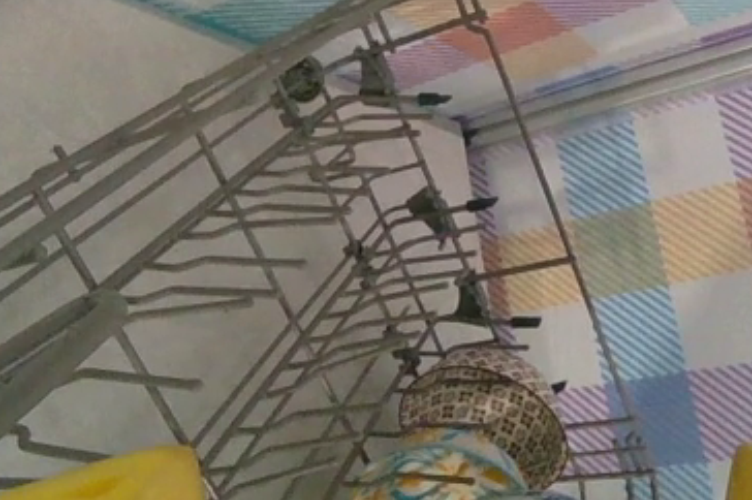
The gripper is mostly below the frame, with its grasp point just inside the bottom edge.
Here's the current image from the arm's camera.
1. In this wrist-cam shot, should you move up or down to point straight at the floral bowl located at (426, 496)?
Down
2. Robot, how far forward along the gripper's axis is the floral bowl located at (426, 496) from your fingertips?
26.2 cm
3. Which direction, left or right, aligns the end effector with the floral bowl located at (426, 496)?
Left
